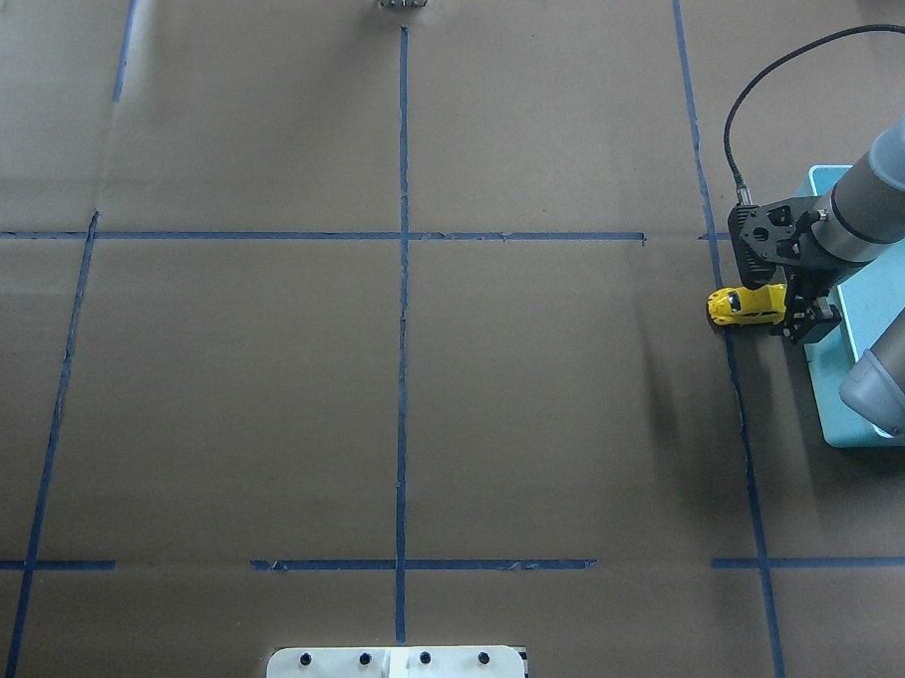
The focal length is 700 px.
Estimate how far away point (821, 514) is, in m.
0.786
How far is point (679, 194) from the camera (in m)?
0.930
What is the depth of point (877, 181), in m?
0.562
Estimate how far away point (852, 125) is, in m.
0.968
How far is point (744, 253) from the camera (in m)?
0.678
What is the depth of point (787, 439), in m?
0.810
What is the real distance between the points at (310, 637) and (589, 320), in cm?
48.2
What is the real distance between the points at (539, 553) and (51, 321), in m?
0.642
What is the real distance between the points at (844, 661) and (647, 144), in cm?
65.0
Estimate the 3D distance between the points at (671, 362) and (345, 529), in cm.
43.3
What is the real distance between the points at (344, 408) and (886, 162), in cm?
57.7
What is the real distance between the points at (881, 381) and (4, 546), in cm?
87.1
